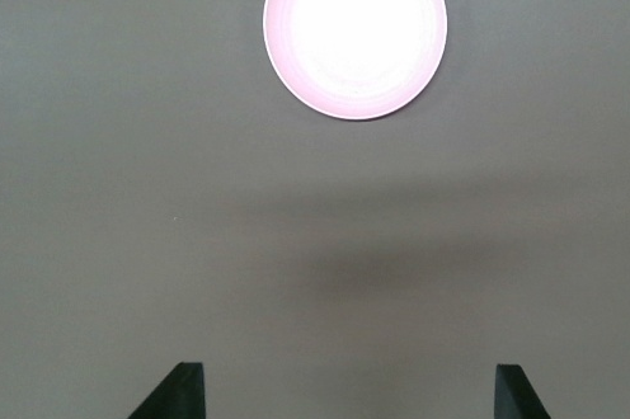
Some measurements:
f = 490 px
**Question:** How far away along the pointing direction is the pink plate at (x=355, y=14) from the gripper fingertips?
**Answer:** Approx. 0.392 meters.

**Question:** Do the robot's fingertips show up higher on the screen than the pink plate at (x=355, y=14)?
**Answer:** No.

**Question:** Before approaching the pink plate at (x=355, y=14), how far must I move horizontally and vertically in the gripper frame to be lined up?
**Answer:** Left 0.020 meters, then up 0.218 meters.

